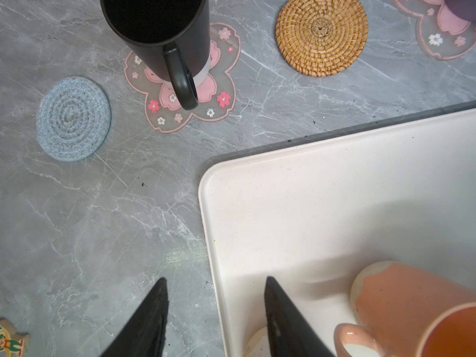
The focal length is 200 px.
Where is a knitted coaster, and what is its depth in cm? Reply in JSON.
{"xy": [73, 113], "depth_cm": 26.7}
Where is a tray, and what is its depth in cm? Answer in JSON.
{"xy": [400, 192], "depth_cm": 22.8}
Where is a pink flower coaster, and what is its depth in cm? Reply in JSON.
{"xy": [167, 117], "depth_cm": 25.9}
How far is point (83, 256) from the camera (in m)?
0.26
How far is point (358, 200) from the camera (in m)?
0.23
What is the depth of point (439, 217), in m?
0.22
